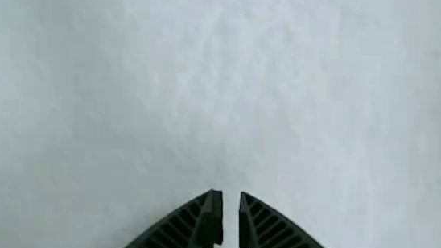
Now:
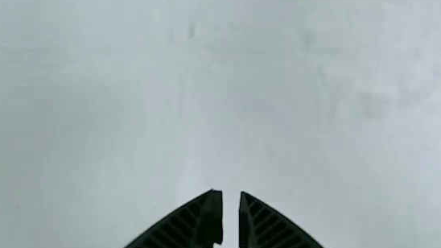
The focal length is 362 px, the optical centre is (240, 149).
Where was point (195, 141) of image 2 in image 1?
[235, 165]
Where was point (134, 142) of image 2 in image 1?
[123, 141]
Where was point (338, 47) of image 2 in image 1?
out of view
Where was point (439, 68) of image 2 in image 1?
out of view
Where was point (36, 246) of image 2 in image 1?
out of view
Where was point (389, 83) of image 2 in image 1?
out of view
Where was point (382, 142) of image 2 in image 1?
out of view
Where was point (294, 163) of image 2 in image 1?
out of view
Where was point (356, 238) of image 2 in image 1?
out of view
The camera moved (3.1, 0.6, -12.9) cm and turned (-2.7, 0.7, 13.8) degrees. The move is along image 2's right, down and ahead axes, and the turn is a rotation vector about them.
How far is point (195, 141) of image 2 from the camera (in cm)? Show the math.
Same point in image 1: (235, 165)
Lens distortion: small
Without the rotation = (235, 165) rotated by (2.7, -0.7, -13.8) degrees = (233, 149)
Disparity in x = 233 - 195 = 38 px
Pixels from centre = 233 - 240 = -7 px
Depth = (focal length * move right - pixels from centre * move ahead) / disparity = (362 * 3.1 - (-7) * (-12.9)) / 38 = (1122.2 - 90.3) / 38 = 1031.9 / 38 = 27.2 cm
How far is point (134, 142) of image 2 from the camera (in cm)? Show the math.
Same point in image 1: (123, 141)
Lens distortion: small
Without the rotation = (123, 141) rotated by (2.7, -0.7, -13.8) degrees = (118, 153)
Disparity in x = 118 - 134 = -16 px
Pixels from centre = 118 - 240 = -122 px
Depth = (focal length * move right - pixels from centre * move ahead) / disparity = (362 * 3.1 - (-122) * (-12.9)) / (-16) = (1122.2 - 1573.8) / (-16) = -451.6 / (-16) = 28.2 cm
